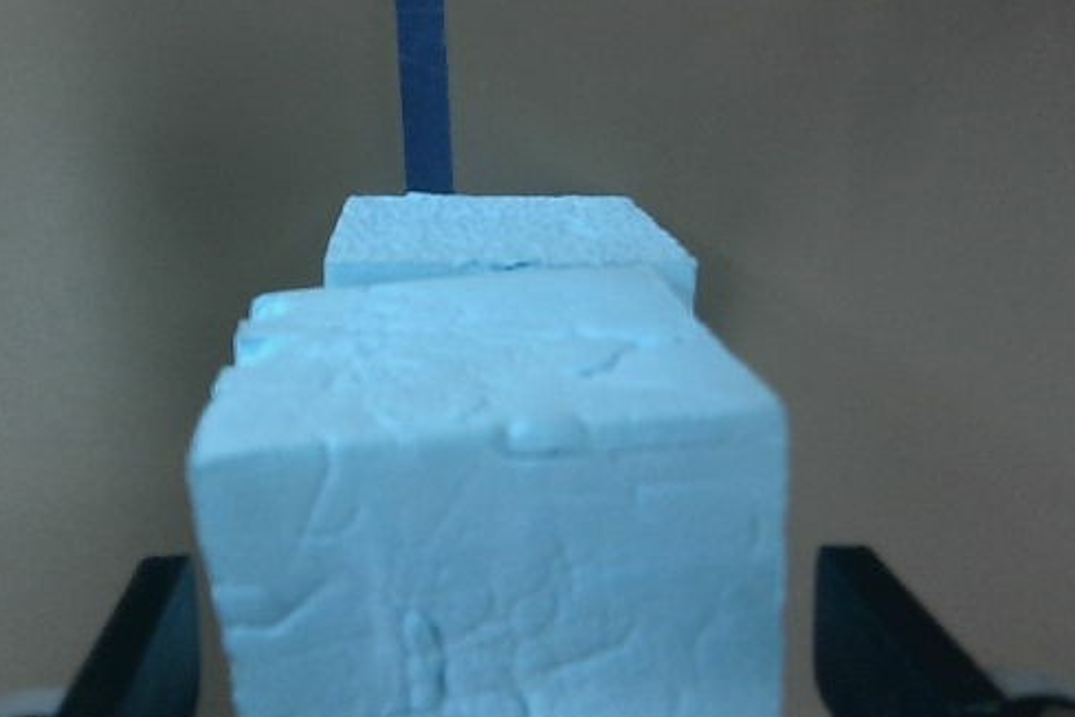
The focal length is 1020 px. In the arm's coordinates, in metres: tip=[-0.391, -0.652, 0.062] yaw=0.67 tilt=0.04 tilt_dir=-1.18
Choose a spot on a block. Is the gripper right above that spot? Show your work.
Block: at (416, 236)
Where the gripper would land: (480, 422)
Offset right in the image ≈ -0.012 m
Offset up in the image ≈ 0.049 m
Image right, in the arm's axes = (cos(yaw), sin(yaw)) = (cos(0.67), sin(0.67)) = (0.784, 0.621)
Image up, in the arm's axes = (-sin(yaw), cos(yaw)) = (-0.621, 0.784)
Move = offset right × image right + offset up × image up = -0.012 × (0.784, 0.621) + 0.049 × (-0.621, 0.784) = (-0.040, 0.031) m
Goal = tip + move = (-0.391, -0.652) + (-0.040, 0.031) = (-0.431, -0.621) m
Length of the move = √((-0.040)² + 0.031²) = 0.051 m
Lined up (within 0.02 m)? 0.051 ≥ 0.02, so no
